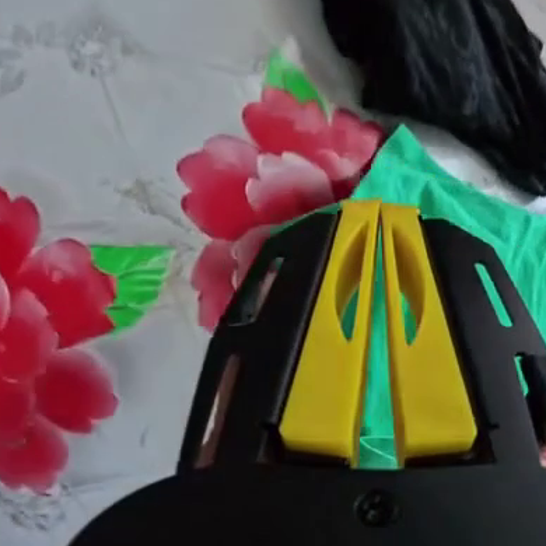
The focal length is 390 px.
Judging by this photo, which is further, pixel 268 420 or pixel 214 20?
pixel 214 20

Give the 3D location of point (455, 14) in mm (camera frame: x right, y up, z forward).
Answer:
(171, 256, 305)

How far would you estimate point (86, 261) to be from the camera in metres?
0.209

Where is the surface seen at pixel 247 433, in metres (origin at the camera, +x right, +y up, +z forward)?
(-0.006, -0.029, 0.071)

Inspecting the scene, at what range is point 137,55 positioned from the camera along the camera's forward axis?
0.774 ft

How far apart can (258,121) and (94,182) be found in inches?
4.67

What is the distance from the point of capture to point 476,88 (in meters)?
0.321

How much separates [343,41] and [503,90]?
0.673 feet

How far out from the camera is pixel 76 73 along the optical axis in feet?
0.715

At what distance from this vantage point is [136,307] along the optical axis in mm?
216

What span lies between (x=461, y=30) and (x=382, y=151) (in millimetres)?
164

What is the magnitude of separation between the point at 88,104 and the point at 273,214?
0.449ft

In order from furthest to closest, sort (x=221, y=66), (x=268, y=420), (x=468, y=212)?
(x=468, y=212) > (x=221, y=66) > (x=268, y=420)

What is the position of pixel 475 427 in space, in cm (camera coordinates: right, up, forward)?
(3.4, -2.9, 6.2)

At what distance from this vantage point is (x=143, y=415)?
0.675 feet

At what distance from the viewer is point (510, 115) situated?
1.177 feet

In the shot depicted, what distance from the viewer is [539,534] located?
4.1cm

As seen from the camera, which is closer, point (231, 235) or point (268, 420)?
point (268, 420)

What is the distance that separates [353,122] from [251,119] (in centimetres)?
9.3

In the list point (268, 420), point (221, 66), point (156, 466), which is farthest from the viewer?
point (221, 66)

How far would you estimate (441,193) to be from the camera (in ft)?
1.081

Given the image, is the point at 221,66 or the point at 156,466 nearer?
the point at 156,466

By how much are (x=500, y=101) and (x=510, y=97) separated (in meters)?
0.025
